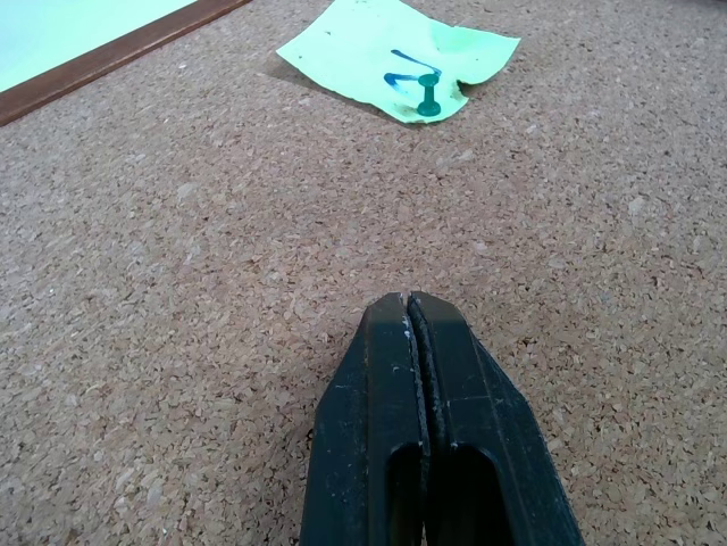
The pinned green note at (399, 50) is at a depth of 17.5 centimeters.
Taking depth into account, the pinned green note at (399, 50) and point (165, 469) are 16.3 centimeters apart.
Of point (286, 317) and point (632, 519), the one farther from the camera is point (286, 317).
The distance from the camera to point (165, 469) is 8.9 centimeters.
